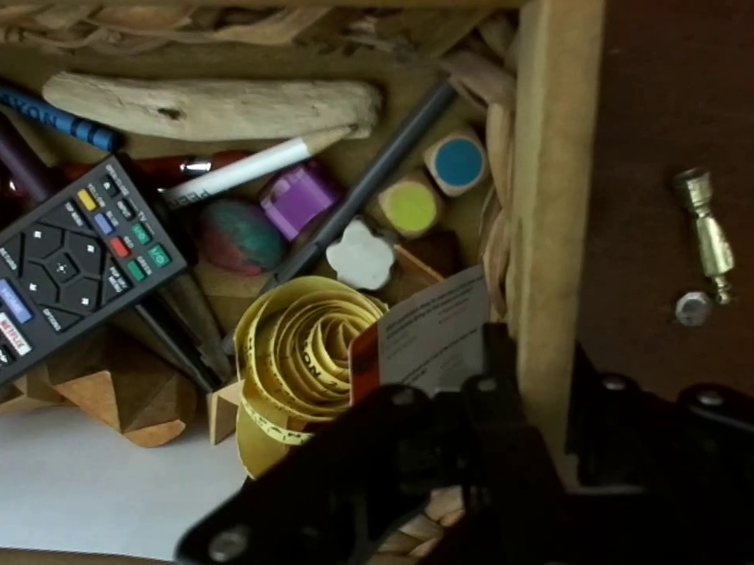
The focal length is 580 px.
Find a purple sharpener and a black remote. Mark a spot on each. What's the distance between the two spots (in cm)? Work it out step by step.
Purple sharpener: at (300, 196), depth ~ 21.1 cm
Black remote: at (41, 291), depth ~ 20.9 cm
Offset across the image ~ 10.0 cm
Depth offset = 21.1 - 20.9 = 0.2 cm
Total distance = sqrt(offset across the image**2 + depth offset**2) = sqrt(10.0**2 + 0.2**2) = 10.0 cm
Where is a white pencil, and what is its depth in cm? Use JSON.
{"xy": [252, 168], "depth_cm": 20.6}
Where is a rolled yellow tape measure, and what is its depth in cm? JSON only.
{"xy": [308, 354], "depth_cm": 21.2}
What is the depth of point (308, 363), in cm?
21.1
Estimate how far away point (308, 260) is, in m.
0.218
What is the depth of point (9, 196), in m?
0.221
